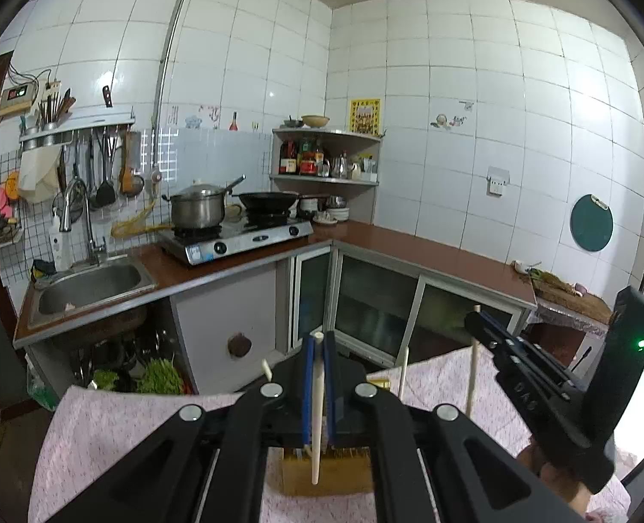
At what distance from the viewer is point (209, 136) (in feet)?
4.178

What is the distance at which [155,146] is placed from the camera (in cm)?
102.9

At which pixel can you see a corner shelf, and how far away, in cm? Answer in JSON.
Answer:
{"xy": [328, 156], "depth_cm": 184.2}

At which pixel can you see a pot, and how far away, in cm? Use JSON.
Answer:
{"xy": [198, 209], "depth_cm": 97.9}

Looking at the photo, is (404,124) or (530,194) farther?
(404,124)

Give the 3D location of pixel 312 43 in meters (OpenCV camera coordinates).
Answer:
(-0.063, -1.751, 1.574)

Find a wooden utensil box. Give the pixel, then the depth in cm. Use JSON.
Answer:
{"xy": [341, 472], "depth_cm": 22.9}

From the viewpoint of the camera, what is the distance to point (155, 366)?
881mm

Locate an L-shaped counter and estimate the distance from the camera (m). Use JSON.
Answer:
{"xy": [423, 250], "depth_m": 1.423}

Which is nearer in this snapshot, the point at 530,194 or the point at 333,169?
the point at 530,194

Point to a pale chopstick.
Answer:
(316,459)

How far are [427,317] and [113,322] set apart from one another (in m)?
1.363

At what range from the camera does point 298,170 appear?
5.617ft

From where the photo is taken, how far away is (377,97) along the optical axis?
1634 millimetres

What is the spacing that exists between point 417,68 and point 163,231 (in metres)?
1.887

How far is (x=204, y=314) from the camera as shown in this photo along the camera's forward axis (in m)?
0.983

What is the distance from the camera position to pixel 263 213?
1.316m

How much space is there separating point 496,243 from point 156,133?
2017mm

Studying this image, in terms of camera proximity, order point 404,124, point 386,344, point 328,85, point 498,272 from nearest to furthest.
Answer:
point 498,272 < point 386,344 < point 404,124 < point 328,85

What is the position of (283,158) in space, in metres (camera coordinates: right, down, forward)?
(-0.259, -0.701, 1.693)

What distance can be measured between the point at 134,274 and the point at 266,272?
0.608m

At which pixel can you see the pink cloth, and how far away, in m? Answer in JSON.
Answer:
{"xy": [123, 438], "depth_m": 0.266}

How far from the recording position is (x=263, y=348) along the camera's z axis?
1362mm
